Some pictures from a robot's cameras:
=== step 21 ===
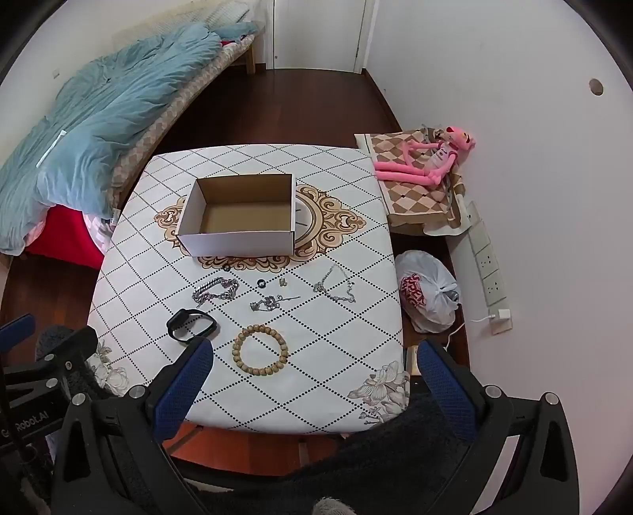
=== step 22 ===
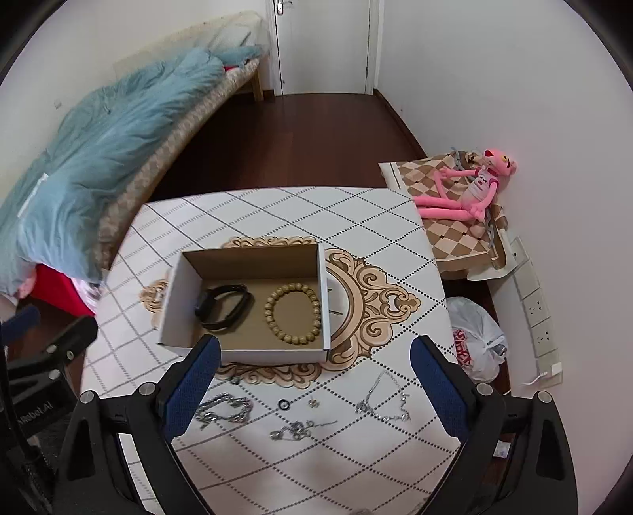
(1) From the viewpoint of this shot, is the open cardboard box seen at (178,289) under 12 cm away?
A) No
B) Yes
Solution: A
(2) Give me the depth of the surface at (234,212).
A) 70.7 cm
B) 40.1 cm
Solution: B
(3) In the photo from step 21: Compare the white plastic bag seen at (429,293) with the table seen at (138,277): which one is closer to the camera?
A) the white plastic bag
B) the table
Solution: B
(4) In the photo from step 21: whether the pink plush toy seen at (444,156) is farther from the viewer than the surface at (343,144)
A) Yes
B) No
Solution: B
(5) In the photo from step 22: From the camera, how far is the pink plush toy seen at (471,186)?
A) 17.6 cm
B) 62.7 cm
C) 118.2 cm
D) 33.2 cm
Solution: B
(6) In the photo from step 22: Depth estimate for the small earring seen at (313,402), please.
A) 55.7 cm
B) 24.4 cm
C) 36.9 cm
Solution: B
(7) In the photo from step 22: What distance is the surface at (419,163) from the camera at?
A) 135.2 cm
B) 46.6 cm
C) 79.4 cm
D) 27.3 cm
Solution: C
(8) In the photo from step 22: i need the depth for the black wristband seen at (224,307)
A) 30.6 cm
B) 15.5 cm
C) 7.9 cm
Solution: A
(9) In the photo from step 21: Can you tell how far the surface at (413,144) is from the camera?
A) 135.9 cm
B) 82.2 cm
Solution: B
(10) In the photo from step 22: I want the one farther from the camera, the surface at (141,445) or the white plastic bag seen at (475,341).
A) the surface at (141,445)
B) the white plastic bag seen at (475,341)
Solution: B
